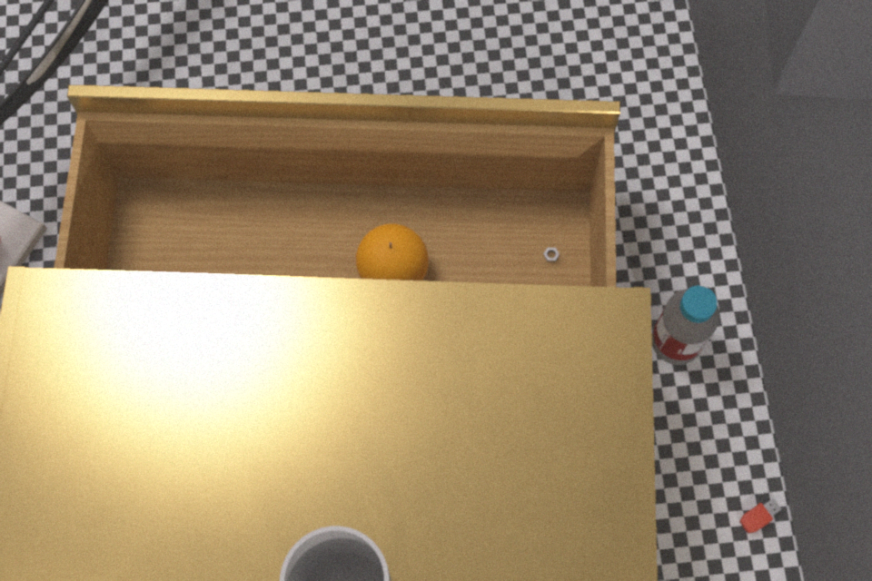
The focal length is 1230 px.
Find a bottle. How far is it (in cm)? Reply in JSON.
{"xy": [686, 325], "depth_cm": 107.7}
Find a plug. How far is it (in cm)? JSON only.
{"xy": [759, 516], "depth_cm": 110.1}
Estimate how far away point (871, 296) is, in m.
2.02
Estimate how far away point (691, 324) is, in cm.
107.4
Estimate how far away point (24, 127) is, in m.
1.25
